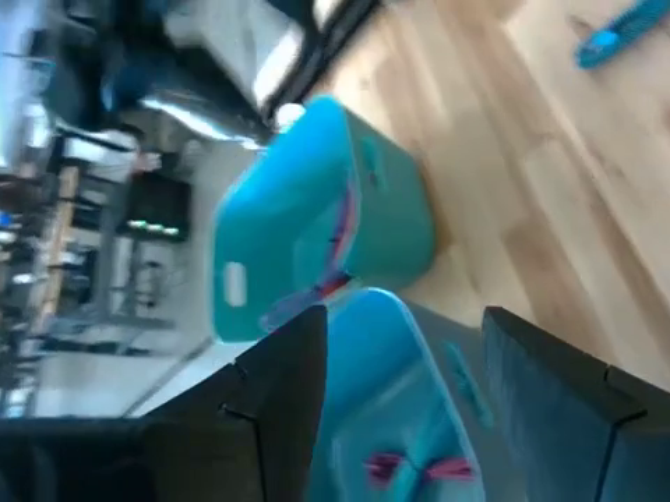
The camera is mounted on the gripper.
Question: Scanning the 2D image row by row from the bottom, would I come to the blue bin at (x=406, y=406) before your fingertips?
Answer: yes

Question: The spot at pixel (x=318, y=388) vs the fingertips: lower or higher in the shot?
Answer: lower

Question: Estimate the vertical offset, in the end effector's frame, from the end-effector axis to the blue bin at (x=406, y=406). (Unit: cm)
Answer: down 22.5

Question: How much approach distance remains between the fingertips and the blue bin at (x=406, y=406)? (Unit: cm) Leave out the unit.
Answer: 25.6

